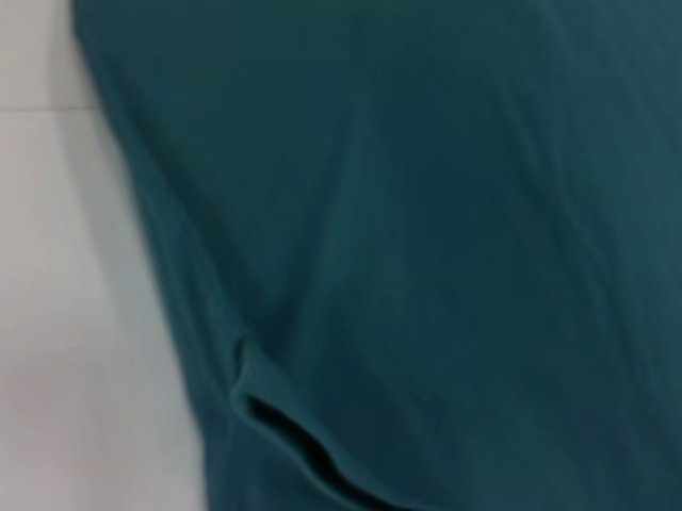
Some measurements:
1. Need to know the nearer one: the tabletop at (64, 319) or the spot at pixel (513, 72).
The tabletop at (64, 319).
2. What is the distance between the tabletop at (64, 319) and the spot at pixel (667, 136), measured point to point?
0.372m.
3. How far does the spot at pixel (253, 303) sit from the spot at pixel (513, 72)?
0.232m.
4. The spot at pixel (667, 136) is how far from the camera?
0.420m.
